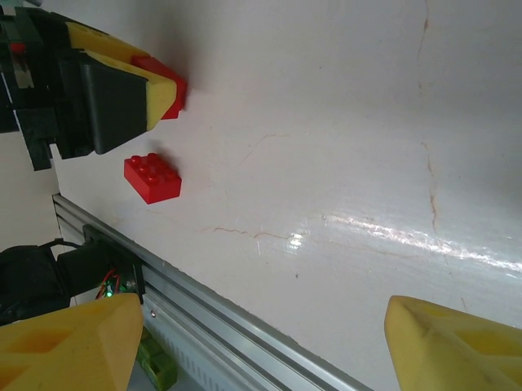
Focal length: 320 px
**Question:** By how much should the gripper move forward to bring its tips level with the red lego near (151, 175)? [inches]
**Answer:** about 7.2 inches

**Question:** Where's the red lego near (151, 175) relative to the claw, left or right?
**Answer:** left

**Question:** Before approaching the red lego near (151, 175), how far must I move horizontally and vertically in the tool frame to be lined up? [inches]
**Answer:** left: 3.8 inches and down: 1.4 inches

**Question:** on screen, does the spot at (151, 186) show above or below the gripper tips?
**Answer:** above

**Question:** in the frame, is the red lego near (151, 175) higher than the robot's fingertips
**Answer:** yes

